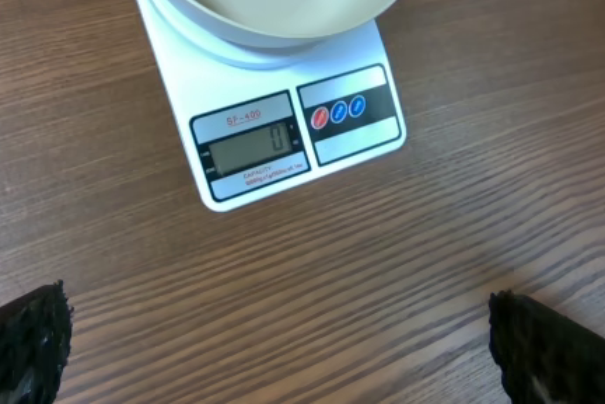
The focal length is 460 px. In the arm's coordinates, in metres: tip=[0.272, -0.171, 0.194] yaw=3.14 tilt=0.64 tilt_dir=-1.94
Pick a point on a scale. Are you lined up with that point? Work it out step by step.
Scale: pixel (297, 139)
Spot straight below the gripper: (206, 247)
Offset right in the picture ~ 0.056 m
Offset up in the picture ~ 0.070 m
Picture right, in the arm's axes = (cos(yaw), sin(yaw)) = (cos(3.14), sin(3.14)) = (-1.000, 0.002)
Picture up, in the arm's axes = (-sin(yaw), cos(yaw)) = (-0.002, -1.000)
Move = offset right * picture right + offset up * picture up = 0.056 * (-1.000, 0.002) + 0.070 * (-0.002, -1.000) = (-0.056, -0.070) m
New position = tip + move = (0.272, -0.171) + (-0.056, -0.070) = (0.216, -0.241) m
Length of the move = sqrt((-0.056)**2 + (-0.070)**2) = 0.090 m
Lined up (within 0.02 m)? 0.090 >= 0.02, so no
